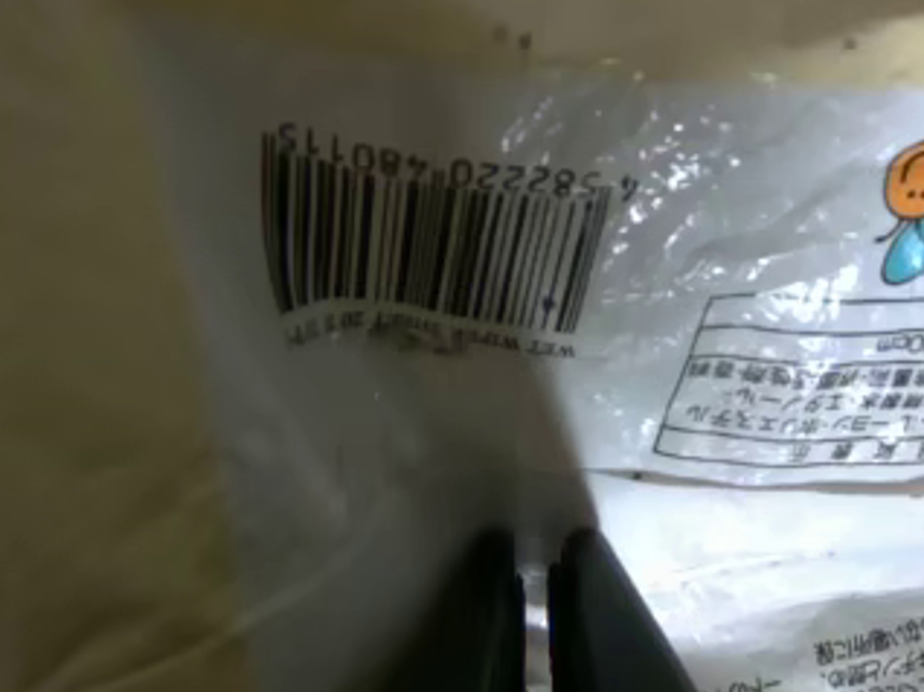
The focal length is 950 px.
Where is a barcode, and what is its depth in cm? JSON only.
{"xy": [466, 251], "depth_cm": 8.3}
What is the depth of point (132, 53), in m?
0.07
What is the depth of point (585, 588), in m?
0.08
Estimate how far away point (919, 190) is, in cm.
9.0
